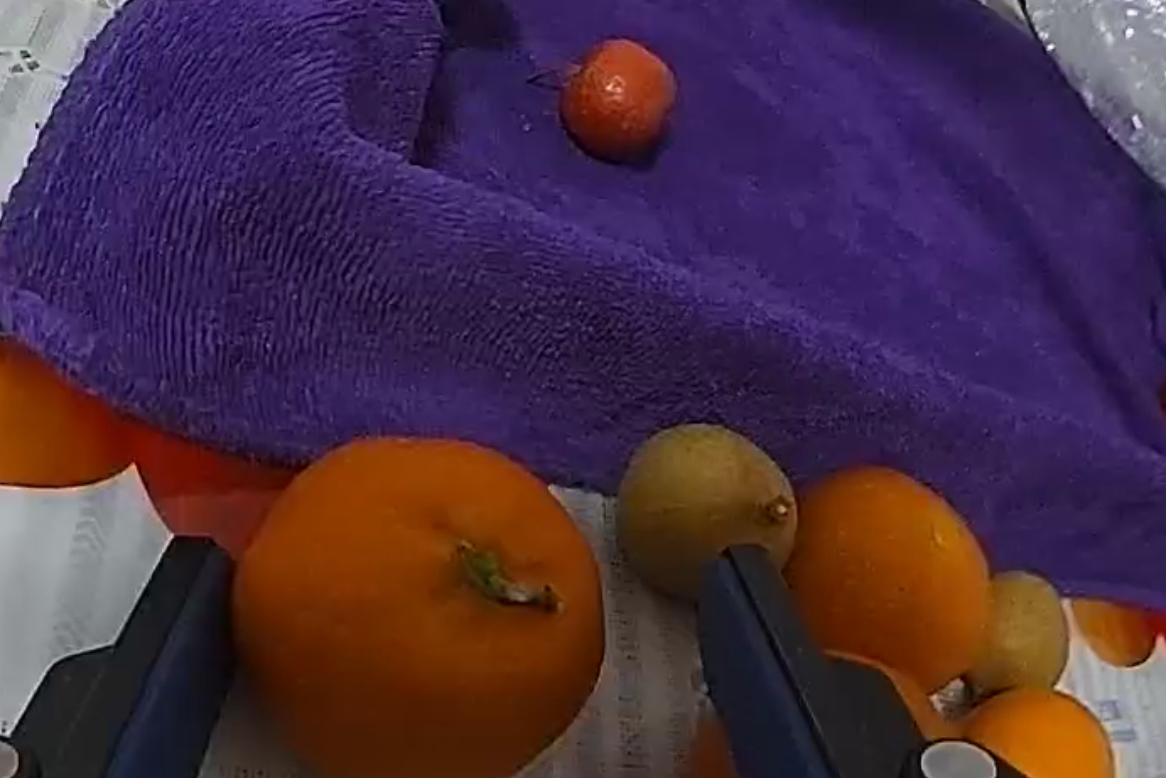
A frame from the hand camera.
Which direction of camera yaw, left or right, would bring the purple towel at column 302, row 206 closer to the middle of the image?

Left

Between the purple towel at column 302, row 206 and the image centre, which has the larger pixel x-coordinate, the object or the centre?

The centre

